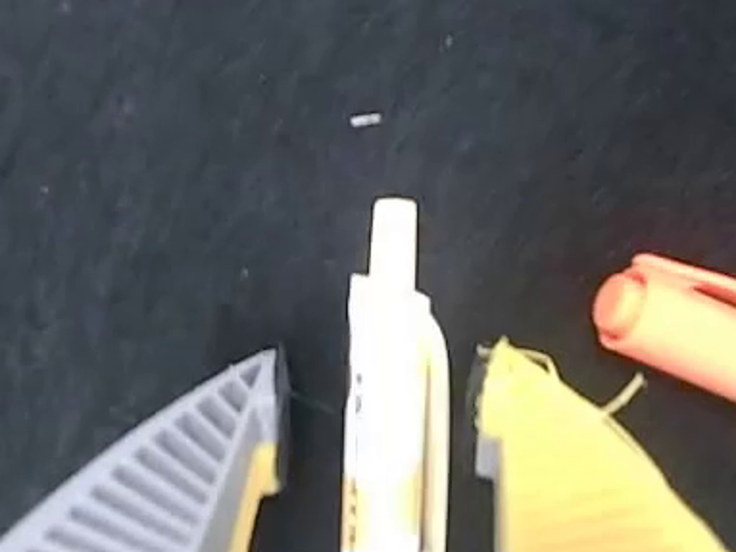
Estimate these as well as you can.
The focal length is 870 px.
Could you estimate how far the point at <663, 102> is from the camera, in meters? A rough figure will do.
0.14 meters
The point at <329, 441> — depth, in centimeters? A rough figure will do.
14 centimeters
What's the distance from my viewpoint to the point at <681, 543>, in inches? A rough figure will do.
4 inches
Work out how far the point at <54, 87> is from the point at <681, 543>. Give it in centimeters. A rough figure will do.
10 centimeters
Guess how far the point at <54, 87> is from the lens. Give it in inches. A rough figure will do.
5 inches
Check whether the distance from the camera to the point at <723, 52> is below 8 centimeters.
no
